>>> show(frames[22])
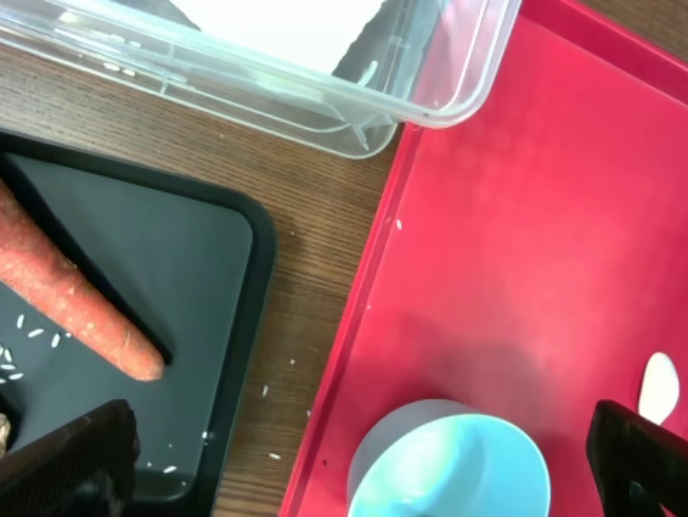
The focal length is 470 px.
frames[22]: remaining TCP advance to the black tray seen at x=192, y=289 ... 5.7 inches
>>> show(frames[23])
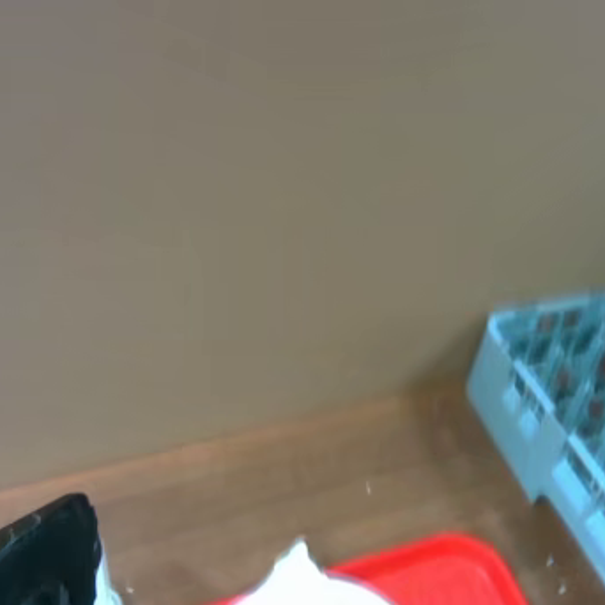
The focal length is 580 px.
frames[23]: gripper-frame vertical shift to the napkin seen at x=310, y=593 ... down 12.8 inches
